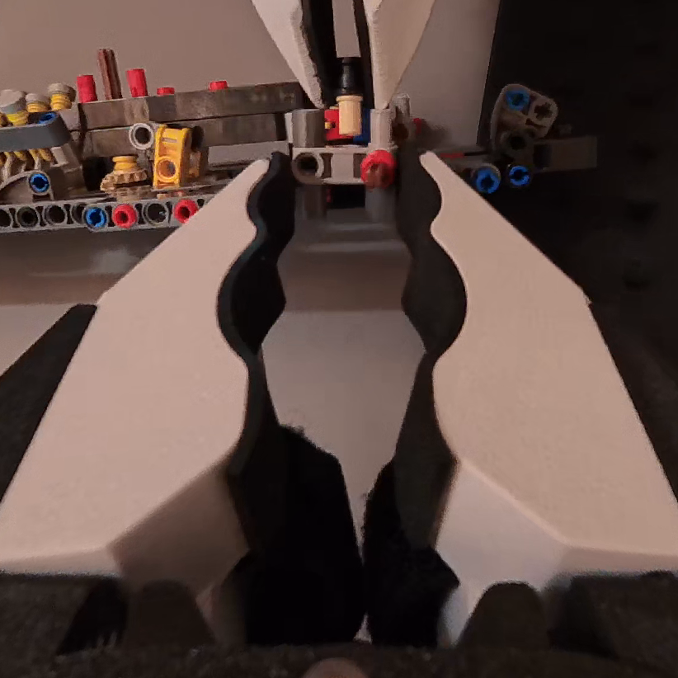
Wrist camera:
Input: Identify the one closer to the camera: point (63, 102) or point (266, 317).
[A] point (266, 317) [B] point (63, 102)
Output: A
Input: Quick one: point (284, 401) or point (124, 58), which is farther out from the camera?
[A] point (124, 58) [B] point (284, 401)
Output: A
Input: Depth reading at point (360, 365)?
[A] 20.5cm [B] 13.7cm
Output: A
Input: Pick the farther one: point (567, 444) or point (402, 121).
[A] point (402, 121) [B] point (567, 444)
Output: A
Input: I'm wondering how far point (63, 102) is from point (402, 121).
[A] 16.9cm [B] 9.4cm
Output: B
